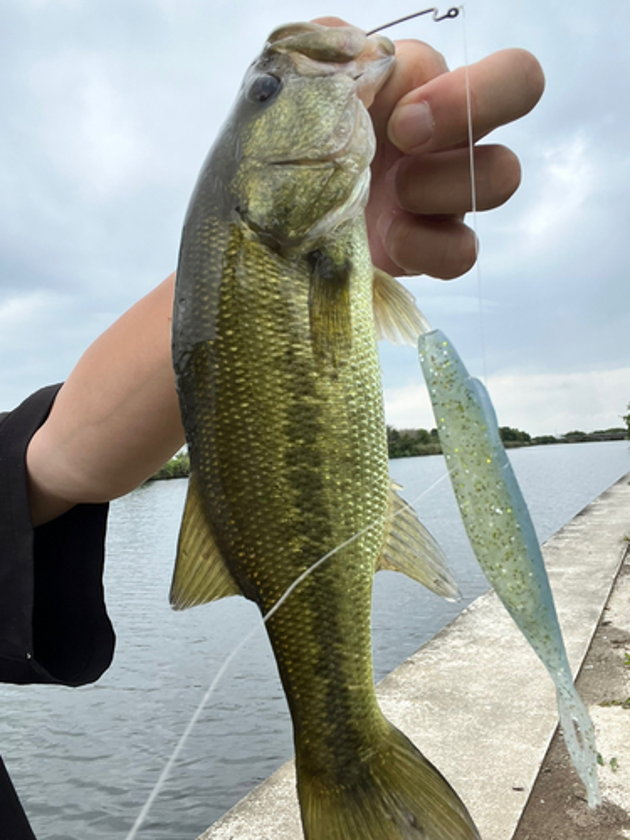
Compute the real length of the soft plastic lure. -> Around 0.120 m long.
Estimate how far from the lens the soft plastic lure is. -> About 0.263 m from the camera.
